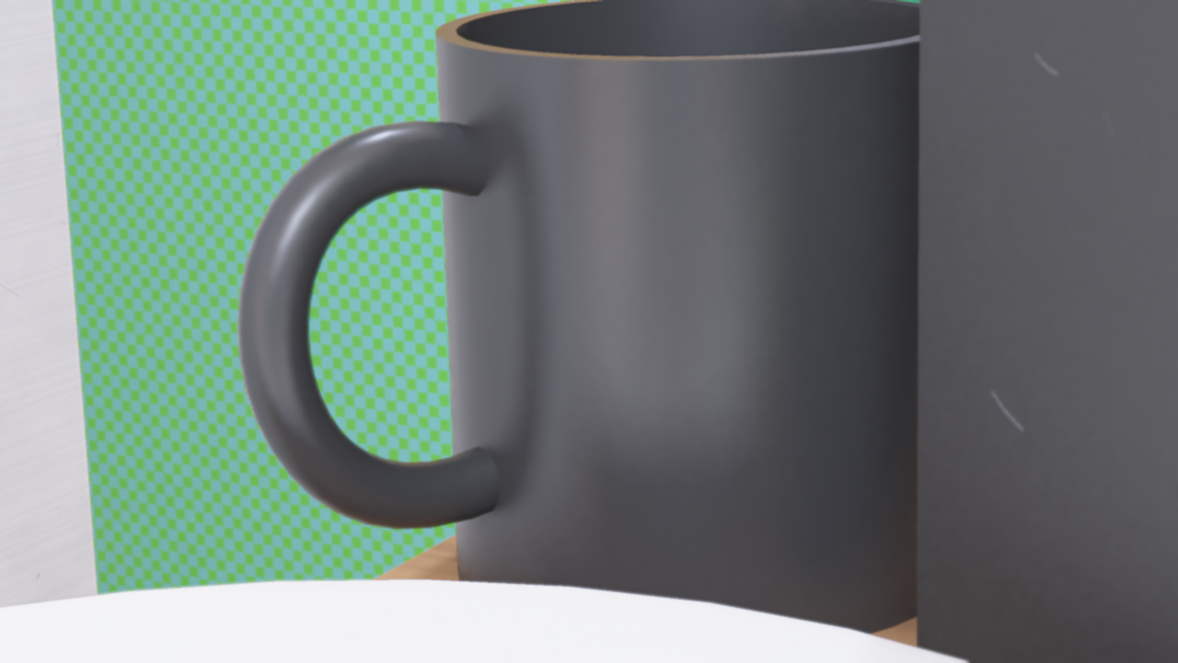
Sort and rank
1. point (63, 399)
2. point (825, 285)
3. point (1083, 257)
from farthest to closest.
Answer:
point (63, 399) → point (825, 285) → point (1083, 257)

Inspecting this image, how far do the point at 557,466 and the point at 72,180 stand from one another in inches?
55.82

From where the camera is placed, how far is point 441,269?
5.249ft

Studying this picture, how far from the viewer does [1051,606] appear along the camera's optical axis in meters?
0.312

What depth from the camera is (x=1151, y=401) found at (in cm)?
29.1

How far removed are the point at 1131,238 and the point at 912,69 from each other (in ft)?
0.231

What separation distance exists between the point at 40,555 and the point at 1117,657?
0.584 metres

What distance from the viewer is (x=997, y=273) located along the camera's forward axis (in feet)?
1.023

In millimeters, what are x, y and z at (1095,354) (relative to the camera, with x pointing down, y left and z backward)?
(3, -60, -298)

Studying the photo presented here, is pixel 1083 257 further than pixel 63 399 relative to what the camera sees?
No

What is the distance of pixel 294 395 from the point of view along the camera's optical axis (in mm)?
352

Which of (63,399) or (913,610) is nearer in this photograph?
(913,610)

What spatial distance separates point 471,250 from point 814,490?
60 mm

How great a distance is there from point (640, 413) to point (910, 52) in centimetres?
6.3

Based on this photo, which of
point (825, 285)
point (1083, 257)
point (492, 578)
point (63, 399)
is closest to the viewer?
point (1083, 257)

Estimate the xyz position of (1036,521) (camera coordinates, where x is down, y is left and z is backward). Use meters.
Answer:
(0.023, -0.055, -0.312)

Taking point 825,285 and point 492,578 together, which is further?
point 492,578

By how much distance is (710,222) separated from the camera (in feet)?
1.136

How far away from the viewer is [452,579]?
0.396 m

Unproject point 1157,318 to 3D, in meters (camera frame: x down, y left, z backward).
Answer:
(-0.002, -0.065, -0.289)

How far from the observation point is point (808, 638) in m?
0.307

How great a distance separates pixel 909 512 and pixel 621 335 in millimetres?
52

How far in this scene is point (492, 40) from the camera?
0.398 meters
